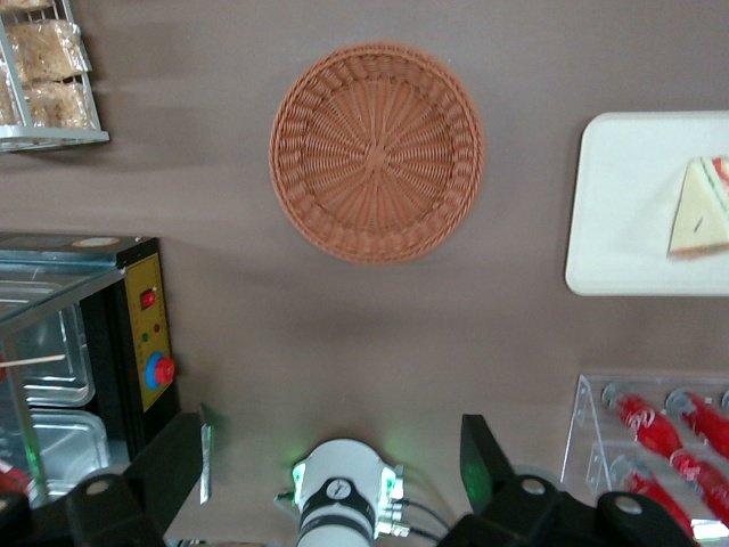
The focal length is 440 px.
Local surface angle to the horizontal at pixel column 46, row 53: 2 deg
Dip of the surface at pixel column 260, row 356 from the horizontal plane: 0 deg
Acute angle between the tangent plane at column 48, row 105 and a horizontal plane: 14 deg
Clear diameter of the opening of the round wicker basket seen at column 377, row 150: 27.4 cm
